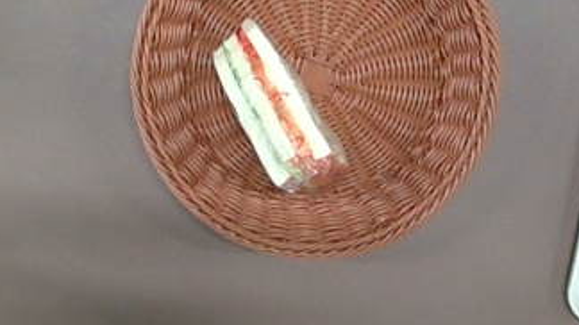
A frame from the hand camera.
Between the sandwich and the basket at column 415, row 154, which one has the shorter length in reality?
sandwich

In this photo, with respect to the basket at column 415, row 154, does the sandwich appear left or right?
left

